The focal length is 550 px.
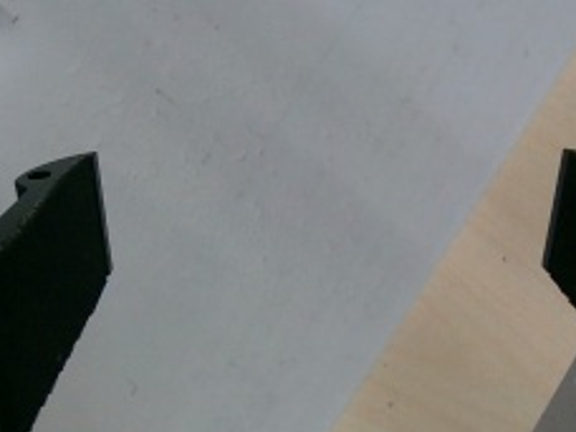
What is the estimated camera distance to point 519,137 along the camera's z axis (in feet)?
1.079

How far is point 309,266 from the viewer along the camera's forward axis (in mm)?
310

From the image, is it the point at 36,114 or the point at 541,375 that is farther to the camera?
the point at 541,375

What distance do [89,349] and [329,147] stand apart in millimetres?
170

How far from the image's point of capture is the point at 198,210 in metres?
0.300

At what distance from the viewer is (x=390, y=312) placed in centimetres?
31.8

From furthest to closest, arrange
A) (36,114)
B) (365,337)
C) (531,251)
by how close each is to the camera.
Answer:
(531,251) → (365,337) → (36,114)

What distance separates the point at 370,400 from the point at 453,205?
0.124m

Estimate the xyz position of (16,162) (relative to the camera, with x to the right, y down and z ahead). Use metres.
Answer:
(-0.144, -0.028, 0.285)

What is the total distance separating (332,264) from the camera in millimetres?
312

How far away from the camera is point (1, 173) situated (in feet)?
0.932

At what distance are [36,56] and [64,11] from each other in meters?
0.029

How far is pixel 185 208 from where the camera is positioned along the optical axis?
0.299 meters

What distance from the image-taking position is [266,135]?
305mm

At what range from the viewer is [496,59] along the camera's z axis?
0.327 meters

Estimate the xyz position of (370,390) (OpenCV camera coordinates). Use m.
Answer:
(0.048, 0.102, 0.332)

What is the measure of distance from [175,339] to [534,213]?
0.230 metres

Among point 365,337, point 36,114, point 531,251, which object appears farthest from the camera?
point 531,251

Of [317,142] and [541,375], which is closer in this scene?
[317,142]

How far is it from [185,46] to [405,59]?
127 mm

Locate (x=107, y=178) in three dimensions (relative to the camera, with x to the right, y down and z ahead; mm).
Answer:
(-97, -21, 292)

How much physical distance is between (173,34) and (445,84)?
6.30 inches

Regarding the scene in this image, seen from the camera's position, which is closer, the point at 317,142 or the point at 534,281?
the point at 317,142
